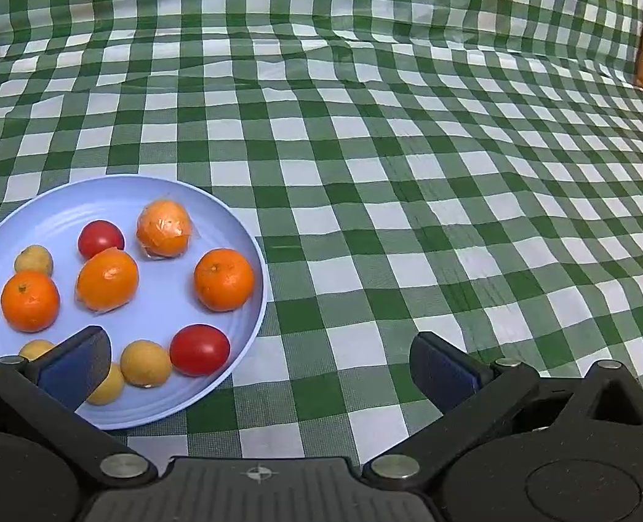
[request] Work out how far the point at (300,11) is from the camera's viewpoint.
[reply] 57.7 centimetres or so.
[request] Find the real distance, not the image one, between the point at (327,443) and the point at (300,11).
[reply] They're about 56.1 centimetres apart.
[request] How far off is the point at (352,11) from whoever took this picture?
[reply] That's 59.1 centimetres.
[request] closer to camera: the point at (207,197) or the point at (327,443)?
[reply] The point at (327,443), I think.
